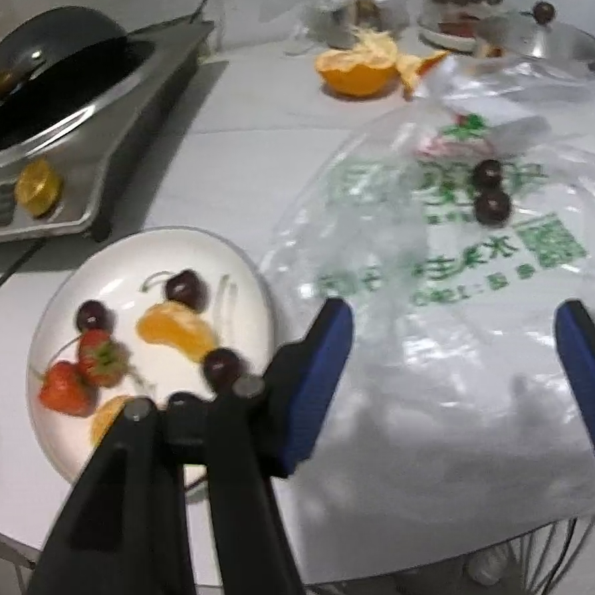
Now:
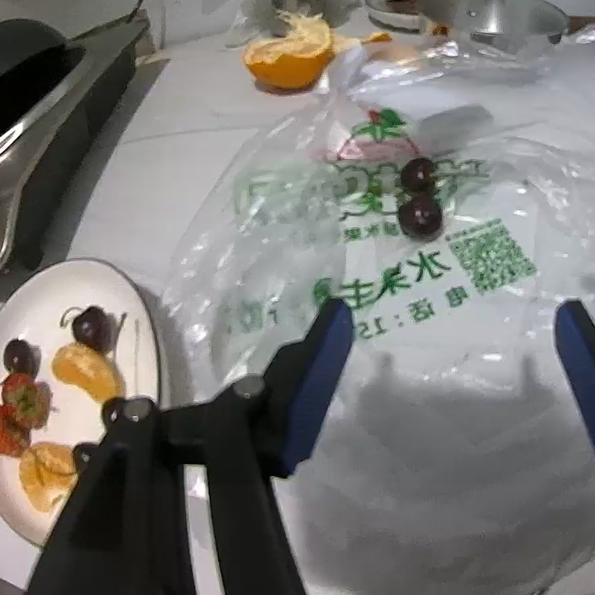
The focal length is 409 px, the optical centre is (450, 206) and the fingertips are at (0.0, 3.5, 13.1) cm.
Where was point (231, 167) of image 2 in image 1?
[336, 155]
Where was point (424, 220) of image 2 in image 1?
[499, 209]
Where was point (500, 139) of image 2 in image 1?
[555, 146]
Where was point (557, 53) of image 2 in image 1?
out of view
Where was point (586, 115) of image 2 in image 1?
out of view
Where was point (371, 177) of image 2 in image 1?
[445, 173]
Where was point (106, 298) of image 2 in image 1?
[203, 262]
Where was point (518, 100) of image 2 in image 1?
[573, 114]
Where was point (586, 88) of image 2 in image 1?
out of view
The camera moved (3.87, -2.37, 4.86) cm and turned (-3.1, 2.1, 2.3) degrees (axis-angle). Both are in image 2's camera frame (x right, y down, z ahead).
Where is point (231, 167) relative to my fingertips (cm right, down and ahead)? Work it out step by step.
Same point in image 1: (336, 155)
Lens distortion: too large to triangulate
Depth by eye: about 20.7 cm
Right of the camera: about -12.4 cm
Down from the camera: about -2.2 cm
Offset = (right, down, depth) - fingertips = (-12.4, -2.2, 20.7) - (0.0, 3.5, 13.1) = (-12.4, -5.7, 7.6) cm
Between the fingers? no
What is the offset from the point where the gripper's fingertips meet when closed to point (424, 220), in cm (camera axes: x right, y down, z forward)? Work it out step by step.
Same point in image 1: (499, 209)
Lens distortion: small
Without the rotation = (499, 209) rotated by (3.1, -2.1, -2.3) degrees = (484, 185)
Shift in x = 484 - 424 = 60 px
Pixels from centre = 484 - 450 = 34 px
Depth = (focal length * move right - pixels from centre * move ahead) / shift = (409 * 3.87 - 34 * 4.86) / 60 = (1582.83 - 165.24) / 60 = 1417.59 / 60 = 23.6 cm
Right of the camera = (x - centre x) * depth / focal length = (424 - 450) * 23.6 / 409 = -1.5 cm
Down from the camera = (y - centre y) * depth / focal length = (220 - 206) * 23.6 / 409 = 0.8 cm
Offset = (right, down, depth) - fingertips = (-1.5, 0.8, 23.6) - (0.0, 3.5, 13.1) = (-1.5, -2.7, 10.5) cm
Between the fingers? no
